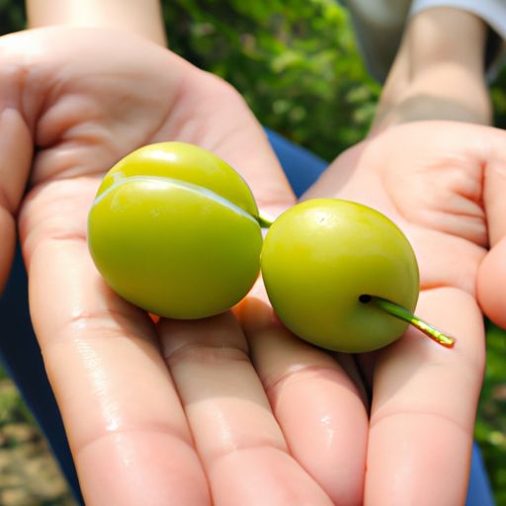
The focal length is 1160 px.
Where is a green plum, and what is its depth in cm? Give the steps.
Location: (175, 231)
Endpoints: (118, 164), (236, 302)
Span in the image = sqrt((236 - 118)**2 + (302 - 164)**2) = 182 px
True span ~ 4.0 cm
Distance = focal length * true span / span in the image = 1160 * 4.0 / 182 = 25.5 cm
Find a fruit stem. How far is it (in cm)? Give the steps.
Location: (410, 319)
Endpoints: (361, 295), (454, 344)
Span in the image = sqrt((454 - 361)**2 + (344 - 295)**2) = 105 px
True span ~ 2.3 cm
Distance = focal length * true span / span in the image = 1160 * 2.3 / 105 = 25.4 cm
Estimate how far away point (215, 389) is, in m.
0.245
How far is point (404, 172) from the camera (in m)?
0.319
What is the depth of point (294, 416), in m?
0.242
